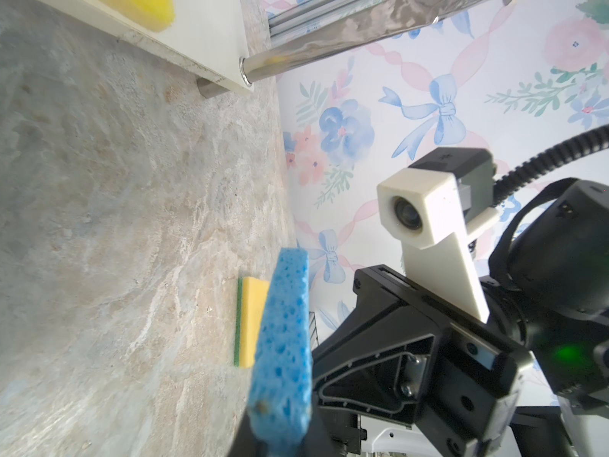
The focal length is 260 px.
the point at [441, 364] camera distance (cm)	15
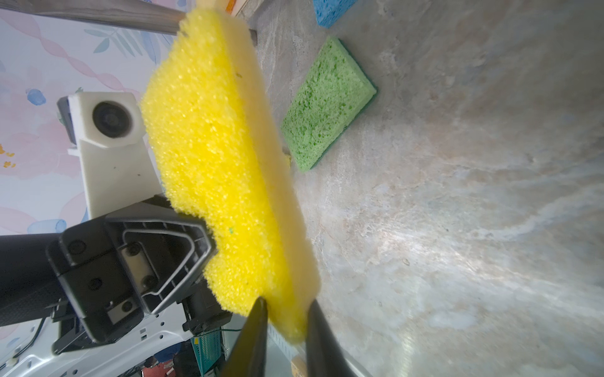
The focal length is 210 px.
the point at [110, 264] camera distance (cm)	13
